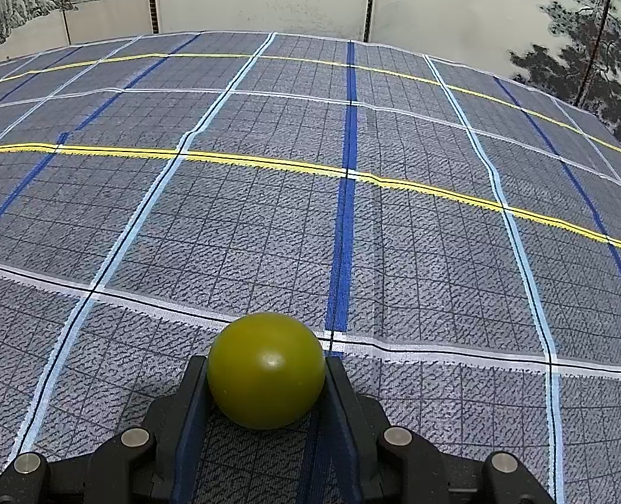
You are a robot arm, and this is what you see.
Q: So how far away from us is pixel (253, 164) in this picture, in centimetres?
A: 21.3
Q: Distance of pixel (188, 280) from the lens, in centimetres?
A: 15.1
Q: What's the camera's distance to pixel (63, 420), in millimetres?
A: 101
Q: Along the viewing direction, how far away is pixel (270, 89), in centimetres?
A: 29.6
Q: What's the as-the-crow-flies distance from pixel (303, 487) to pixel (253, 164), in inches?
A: 6.8
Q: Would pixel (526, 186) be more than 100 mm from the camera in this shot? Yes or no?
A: yes
